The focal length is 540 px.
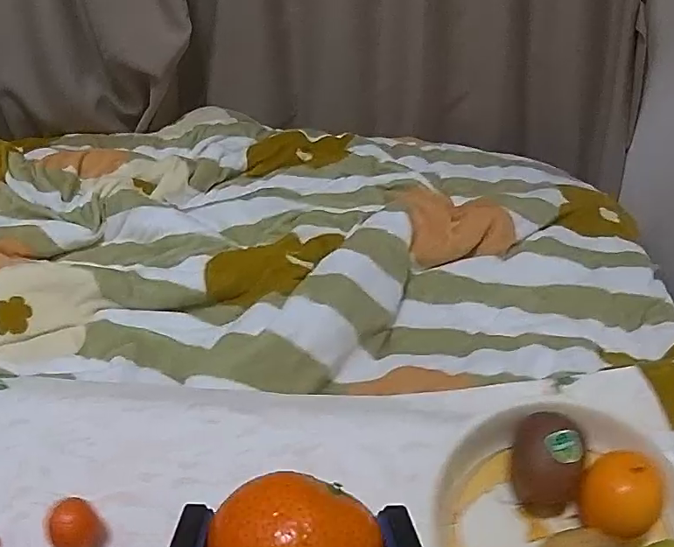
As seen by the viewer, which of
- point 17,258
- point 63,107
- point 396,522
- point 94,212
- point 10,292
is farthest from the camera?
point 63,107

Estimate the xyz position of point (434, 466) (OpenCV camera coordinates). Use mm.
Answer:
(66, 124, 333)

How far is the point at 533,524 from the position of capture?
290 millimetres

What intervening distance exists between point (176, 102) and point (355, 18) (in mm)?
499

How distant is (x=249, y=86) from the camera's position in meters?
1.34

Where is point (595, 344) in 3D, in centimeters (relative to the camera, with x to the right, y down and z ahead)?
(36.2, 8.3, 68.7)

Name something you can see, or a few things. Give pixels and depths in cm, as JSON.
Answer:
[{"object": "round table", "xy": [291, 420], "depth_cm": 35.9}, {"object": "small mandarin", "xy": [75, 526], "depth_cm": 25.2}, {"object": "kiwi", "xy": [542, 459], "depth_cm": 28.9}, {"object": "cream bowl", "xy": [467, 465], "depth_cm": 31.5}, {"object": "striped flowered quilt", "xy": [203, 264], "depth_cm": 77.7}]

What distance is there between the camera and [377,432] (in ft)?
1.16

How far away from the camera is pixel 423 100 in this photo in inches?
52.87

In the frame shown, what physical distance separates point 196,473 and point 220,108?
3.846 feet

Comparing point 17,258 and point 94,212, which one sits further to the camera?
point 94,212

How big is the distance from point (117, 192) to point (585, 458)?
866 millimetres

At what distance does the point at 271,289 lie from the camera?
2.413ft

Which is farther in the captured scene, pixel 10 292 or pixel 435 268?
pixel 435 268

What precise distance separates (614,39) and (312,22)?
29.47 inches

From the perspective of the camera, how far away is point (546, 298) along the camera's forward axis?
79.4cm

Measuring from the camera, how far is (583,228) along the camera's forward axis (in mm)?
970

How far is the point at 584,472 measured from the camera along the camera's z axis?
29.0 cm
